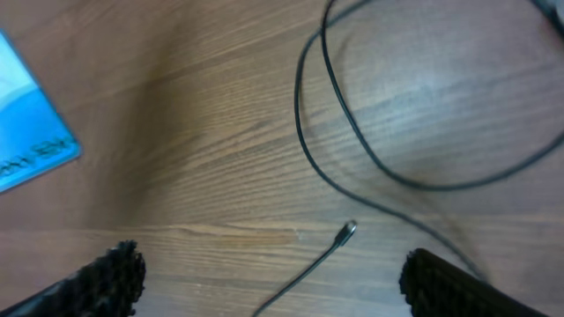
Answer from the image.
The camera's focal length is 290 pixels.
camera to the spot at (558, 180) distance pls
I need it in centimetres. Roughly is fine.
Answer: ~23cm
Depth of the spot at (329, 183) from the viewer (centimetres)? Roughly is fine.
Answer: ~31cm
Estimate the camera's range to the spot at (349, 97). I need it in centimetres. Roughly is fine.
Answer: ~30cm
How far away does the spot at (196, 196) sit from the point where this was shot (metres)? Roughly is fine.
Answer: ~0.39m
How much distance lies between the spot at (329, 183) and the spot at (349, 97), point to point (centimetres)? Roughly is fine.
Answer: ~9cm
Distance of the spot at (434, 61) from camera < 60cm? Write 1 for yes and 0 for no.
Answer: 1
